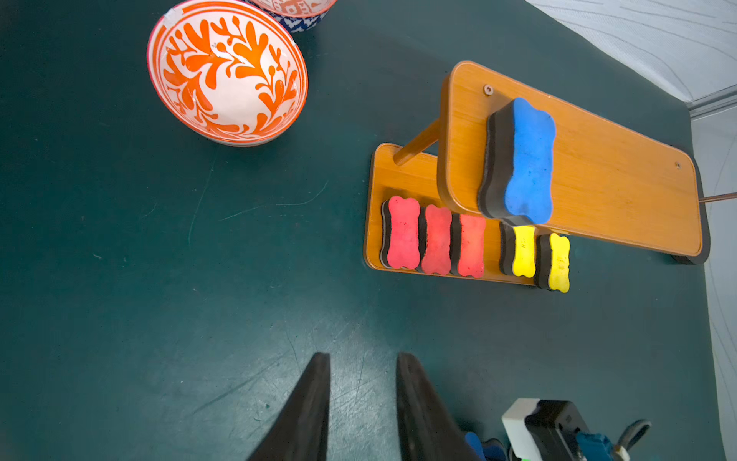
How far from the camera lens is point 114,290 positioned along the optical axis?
0.680 ft

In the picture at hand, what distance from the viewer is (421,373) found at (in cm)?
7.9

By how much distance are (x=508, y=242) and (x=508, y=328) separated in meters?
0.107

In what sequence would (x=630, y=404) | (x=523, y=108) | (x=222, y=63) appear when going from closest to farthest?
(x=523, y=108) < (x=222, y=63) < (x=630, y=404)

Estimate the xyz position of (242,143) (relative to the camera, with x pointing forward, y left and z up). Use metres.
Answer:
(0.202, 0.095, 0.058)

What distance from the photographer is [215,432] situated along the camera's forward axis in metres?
0.219

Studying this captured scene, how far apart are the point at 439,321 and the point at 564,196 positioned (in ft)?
0.589

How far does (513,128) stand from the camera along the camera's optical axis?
0.500 ft

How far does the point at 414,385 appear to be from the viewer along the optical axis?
0.242 feet

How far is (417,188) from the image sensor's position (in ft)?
1.001

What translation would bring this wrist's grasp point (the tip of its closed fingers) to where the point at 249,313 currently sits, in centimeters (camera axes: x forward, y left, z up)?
(14.3, 10.6, -2.7)

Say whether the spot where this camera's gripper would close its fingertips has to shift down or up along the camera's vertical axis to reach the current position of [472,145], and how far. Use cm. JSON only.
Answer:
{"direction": "up", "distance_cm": 9.7}

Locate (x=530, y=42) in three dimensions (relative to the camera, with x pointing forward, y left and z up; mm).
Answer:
(420, -270, 275)

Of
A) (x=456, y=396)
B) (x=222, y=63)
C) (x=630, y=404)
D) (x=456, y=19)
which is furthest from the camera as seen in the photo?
(x=630, y=404)

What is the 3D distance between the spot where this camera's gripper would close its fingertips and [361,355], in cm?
18.9

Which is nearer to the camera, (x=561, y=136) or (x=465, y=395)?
(x=561, y=136)

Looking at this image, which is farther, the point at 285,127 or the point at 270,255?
the point at 270,255

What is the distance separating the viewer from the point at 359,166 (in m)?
0.291

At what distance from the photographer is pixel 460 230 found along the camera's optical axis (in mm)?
288

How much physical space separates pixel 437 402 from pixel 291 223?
8.53 inches

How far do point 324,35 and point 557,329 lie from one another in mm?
470

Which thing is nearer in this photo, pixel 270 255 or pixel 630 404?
pixel 270 255

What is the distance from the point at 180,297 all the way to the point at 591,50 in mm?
727

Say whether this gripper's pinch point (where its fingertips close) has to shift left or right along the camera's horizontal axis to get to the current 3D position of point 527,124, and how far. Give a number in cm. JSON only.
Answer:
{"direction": "right", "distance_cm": 9.8}

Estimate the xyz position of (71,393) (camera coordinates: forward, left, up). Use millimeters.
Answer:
(193, 219, -119)

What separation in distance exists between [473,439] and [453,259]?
0.187m

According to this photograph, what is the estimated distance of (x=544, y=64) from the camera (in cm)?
42.5
